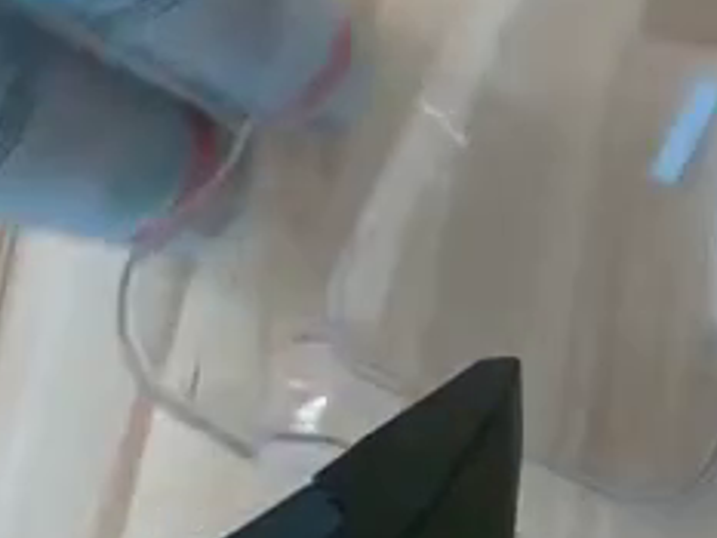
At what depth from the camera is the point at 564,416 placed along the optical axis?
1.090ft

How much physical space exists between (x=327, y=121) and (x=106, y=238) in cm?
8.2

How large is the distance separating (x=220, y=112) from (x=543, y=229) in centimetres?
11.1

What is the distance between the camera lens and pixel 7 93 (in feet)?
0.813

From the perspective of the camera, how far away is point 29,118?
0.258 metres

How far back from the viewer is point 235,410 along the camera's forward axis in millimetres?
369

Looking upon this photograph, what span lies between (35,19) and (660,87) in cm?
19.4

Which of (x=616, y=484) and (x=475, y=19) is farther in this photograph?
(x=475, y=19)

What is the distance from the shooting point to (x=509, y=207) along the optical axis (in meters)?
0.345

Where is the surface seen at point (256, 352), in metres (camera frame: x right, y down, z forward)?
(-0.033, 0.029, 0.368)

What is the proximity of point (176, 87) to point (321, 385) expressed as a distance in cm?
11.5

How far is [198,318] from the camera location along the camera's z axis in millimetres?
376

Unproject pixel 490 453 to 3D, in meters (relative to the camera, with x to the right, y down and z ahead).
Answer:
(0.011, 0.015, 0.084)

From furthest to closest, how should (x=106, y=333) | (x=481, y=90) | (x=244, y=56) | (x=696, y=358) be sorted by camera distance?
1. (x=106, y=333)
2. (x=481, y=90)
3. (x=696, y=358)
4. (x=244, y=56)

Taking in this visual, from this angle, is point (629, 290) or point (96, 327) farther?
point (96, 327)

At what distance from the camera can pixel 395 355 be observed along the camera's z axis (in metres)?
0.353

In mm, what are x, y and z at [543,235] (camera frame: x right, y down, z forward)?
(64, -12, 340)

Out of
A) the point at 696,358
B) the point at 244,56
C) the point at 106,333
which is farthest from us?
the point at 106,333

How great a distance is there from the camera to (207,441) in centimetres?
37.1

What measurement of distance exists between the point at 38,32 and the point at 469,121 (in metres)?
0.150

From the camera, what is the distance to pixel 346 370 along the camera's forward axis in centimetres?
35.8

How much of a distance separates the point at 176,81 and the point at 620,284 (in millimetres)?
153

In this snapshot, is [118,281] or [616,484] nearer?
[616,484]
